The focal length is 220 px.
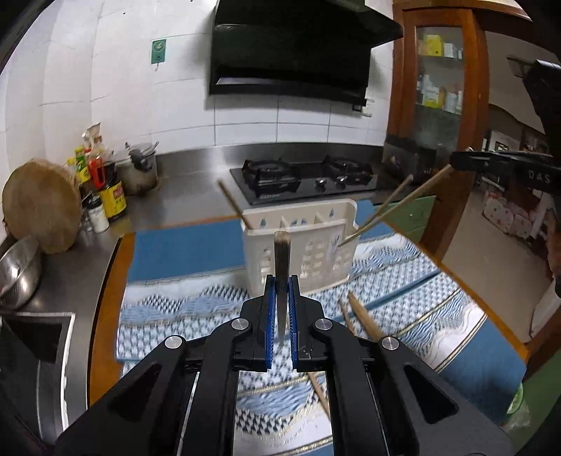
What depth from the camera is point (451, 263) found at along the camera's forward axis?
1.316 metres

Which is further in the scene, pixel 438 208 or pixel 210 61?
pixel 438 208

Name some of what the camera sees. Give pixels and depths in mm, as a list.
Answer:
- patterned mat [182,309]: 318 mm
- chopstick [281,267]: 109 mm
- caddy [302,259]: 320 mm

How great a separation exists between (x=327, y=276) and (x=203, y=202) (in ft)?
1.719

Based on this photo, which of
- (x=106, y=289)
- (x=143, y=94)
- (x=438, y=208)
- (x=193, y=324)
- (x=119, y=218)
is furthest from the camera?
(x=438, y=208)

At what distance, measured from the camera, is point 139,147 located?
2.364 feet

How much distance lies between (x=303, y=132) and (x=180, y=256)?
997 millimetres

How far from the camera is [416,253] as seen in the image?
1.532ft

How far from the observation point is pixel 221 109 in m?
0.917

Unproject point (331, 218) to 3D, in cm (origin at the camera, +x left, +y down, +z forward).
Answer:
(-8.7, -1.5, 37.9)

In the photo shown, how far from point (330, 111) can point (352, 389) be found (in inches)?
52.52

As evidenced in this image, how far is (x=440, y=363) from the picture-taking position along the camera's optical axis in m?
0.228

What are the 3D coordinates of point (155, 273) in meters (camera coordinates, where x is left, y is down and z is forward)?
(0.260, 0.096, 0.382)

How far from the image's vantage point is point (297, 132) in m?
1.134

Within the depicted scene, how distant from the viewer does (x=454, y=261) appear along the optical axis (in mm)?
1288

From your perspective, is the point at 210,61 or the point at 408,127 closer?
the point at 210,61

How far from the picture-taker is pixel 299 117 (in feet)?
3.568

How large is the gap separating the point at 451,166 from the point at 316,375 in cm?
29.7
